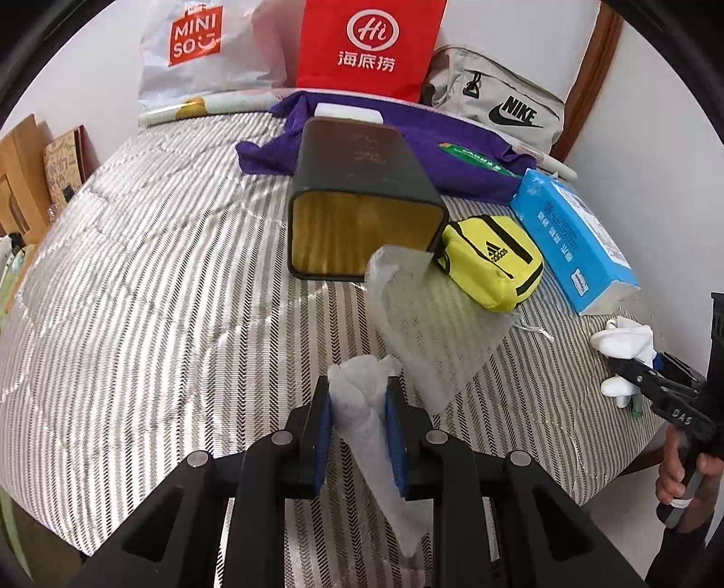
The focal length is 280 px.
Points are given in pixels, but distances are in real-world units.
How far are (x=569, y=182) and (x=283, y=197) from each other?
0.66 metres

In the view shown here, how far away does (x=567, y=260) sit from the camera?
0.20 m

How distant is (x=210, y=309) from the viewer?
14.1cm

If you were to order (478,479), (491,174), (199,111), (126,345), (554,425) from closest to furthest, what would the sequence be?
(478,479) → (126,345) → (554,425) → (491,174) → (199,111)

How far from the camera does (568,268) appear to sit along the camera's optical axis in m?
0.20

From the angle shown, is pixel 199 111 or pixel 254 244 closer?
pixel 254 244

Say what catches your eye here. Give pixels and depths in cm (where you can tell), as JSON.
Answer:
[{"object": "blue tissue pack", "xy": [570, 244], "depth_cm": 19.4}, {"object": "crumpled white tissue", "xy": [362, 398], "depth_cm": 11.5}, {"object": "red paper bag", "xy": [367, 45]}, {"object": "grey Nike bag", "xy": [498, 104], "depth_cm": 36.4}, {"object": "white Miniso bag", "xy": [199, 50]}, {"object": "striped bedcover", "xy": [159, 294], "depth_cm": 13.8}]

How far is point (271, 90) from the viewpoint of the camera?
29.5 centimetres

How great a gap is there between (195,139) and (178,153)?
3.7 cm

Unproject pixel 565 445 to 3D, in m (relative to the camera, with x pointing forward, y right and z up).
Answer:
(0.131, 0.139, -0.088)

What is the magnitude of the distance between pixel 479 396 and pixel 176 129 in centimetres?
47.6

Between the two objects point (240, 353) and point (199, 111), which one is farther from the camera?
point (199, 111)

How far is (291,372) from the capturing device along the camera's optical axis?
13.2cm

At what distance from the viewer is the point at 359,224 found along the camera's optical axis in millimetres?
132

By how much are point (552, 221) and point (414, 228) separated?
0.18 meters

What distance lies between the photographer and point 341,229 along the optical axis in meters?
0.13

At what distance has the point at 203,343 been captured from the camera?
130mm

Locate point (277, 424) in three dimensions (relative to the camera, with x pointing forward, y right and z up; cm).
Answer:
(11.7, -3.7, -5.1)
